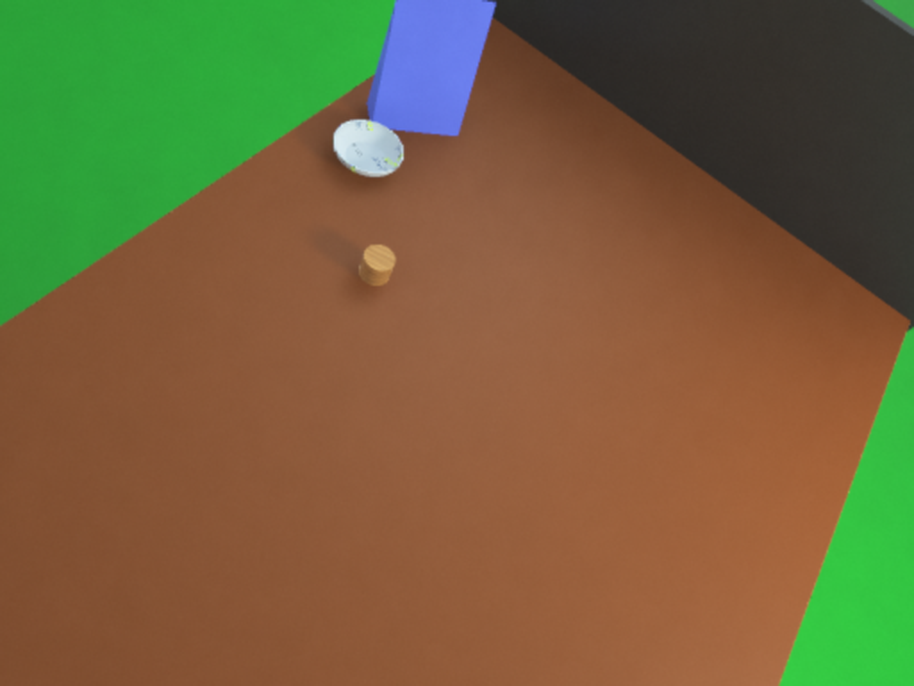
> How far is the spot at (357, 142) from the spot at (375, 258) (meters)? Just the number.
0.22
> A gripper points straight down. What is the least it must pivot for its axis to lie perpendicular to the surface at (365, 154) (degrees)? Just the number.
0
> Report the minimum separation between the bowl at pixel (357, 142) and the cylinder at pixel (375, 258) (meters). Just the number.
0.13
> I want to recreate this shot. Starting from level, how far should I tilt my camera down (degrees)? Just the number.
53
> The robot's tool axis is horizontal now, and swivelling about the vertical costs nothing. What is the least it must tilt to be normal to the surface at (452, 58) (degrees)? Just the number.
14
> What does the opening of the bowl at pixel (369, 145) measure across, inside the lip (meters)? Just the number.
0.09
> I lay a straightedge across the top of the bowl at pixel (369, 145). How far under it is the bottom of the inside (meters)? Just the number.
0.02
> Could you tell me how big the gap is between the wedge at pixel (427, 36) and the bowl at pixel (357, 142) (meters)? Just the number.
0.02
